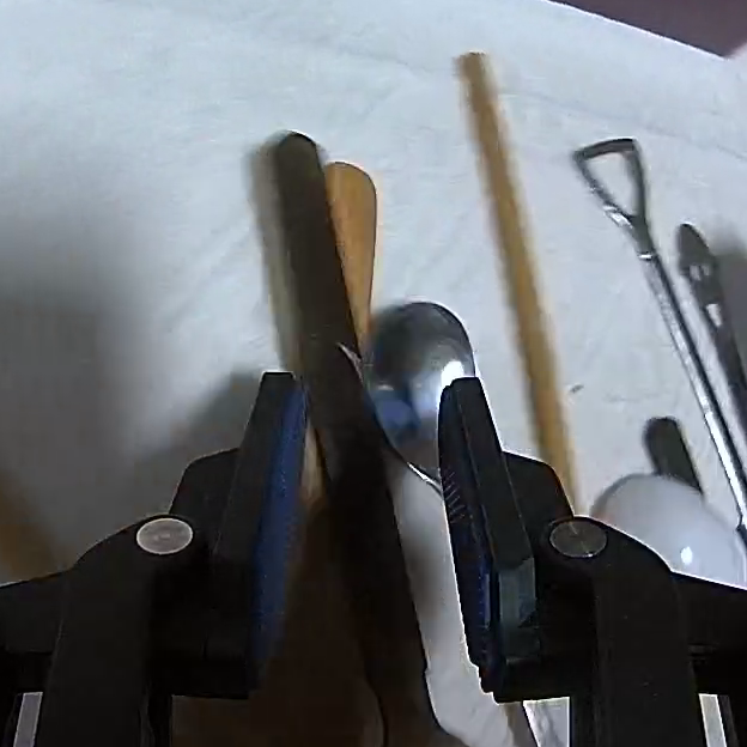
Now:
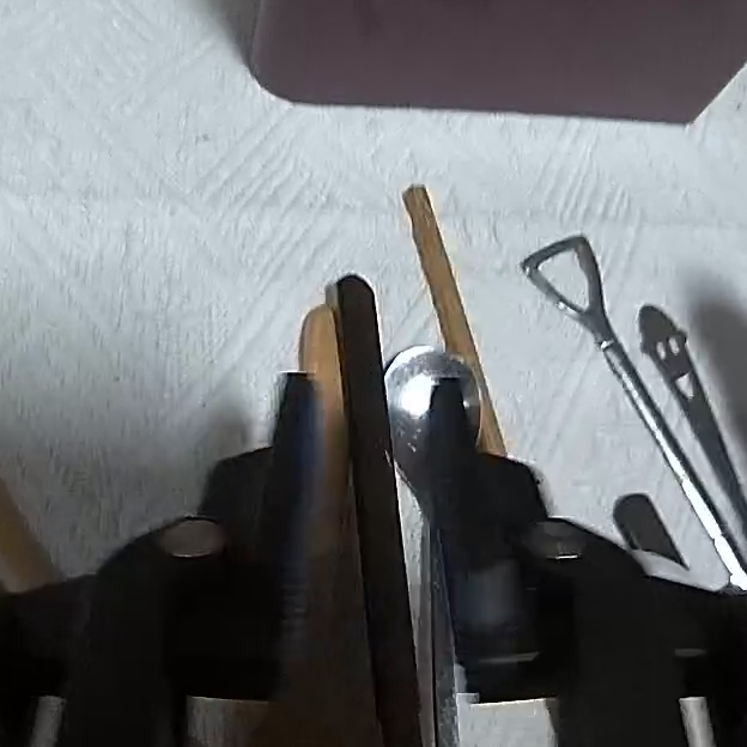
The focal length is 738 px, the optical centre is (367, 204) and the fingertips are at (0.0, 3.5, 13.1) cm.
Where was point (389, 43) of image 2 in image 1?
out of view
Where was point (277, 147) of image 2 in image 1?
out of view
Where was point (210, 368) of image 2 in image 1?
[241, 213]
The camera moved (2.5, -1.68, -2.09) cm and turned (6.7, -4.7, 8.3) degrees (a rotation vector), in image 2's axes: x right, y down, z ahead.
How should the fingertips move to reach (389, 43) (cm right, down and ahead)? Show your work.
In image 1: out of view, so can't triangulate
Depth by eye ≈ 20.6 cm
Right of the camera = (x - centre x) × depth / focal length = (389 - 367) × 20.6 / 738 = 0.6 cm
Down from the camera = (y - centre y) × depth / focal length = (43 - 204) × 20.6 / 738 = -4.5 cm
From the fingertips = (right, down, depth) - fingertips = (0.6, -4.5, 20.6) - (0.0, 3.5, 13.1) = (0.6, -8.0, 7.5) cm
If I closed now, would that point be between the fingertips? no
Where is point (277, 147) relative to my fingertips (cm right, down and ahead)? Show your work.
In image 1: out of view, so can't triangulate
Depth by eye ≈ 21.0 cm
Right of the camera = (x - centre x) × depth / focal length = (277 - 367) × 21.0 / 738 = -2.6 cm
Down from the camera = (y - centre y) × depth / focal length = (147 - 204) × 21.0 / 738 = -1.6 cm
From the fingertips = (right, down, depth) - fingertips = (-2.6, -1.6, 21.0) - (0.0, 3.5, 13.1) = (-2.6, -5.1, 7.9) cm
If I closed now, would that point be between the fingertips? no
